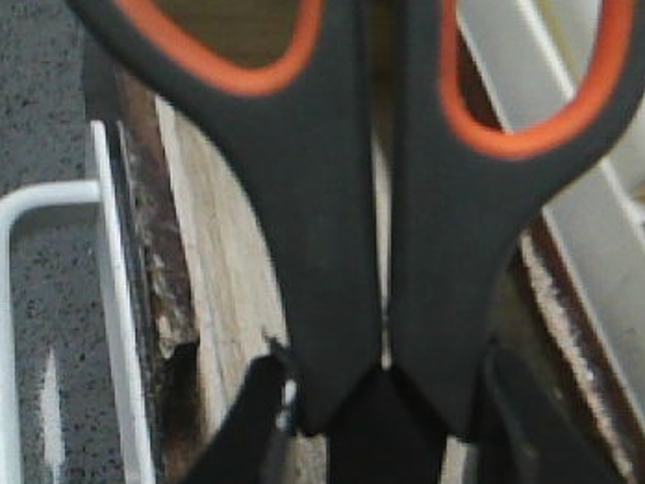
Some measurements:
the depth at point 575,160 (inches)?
4.5 inches
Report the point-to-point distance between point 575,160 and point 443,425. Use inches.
1.5 inches
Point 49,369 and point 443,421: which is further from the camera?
point 49,369
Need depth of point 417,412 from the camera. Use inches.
4.8 inches
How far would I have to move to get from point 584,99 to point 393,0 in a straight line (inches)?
1.1 inches
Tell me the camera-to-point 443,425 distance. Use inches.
4.7 inches
